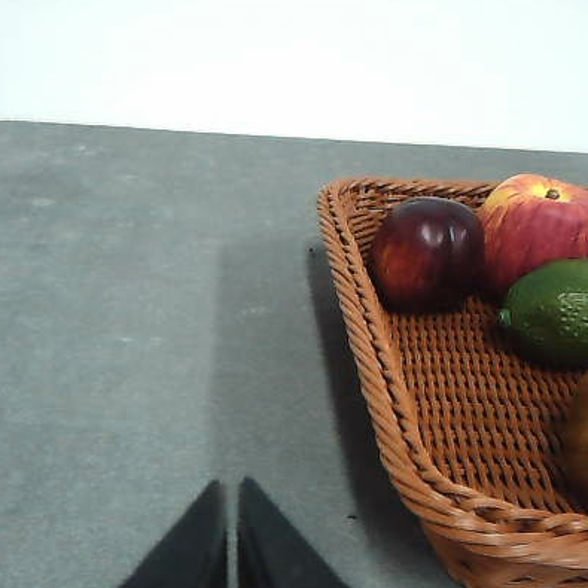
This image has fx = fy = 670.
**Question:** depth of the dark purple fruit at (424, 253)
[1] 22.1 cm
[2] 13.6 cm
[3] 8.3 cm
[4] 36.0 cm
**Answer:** [4] 36.0 cm

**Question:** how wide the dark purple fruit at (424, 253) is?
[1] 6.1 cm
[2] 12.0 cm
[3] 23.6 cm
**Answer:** [1] 6.1 cm

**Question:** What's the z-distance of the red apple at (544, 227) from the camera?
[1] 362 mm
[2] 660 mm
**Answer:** [1] 362 mm

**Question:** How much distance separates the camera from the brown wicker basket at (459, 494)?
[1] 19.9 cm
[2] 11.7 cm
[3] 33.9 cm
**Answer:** [1] 19.9 cm

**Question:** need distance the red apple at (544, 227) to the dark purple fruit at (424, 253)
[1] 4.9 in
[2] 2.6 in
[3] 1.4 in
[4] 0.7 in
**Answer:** [2] 2.6 in

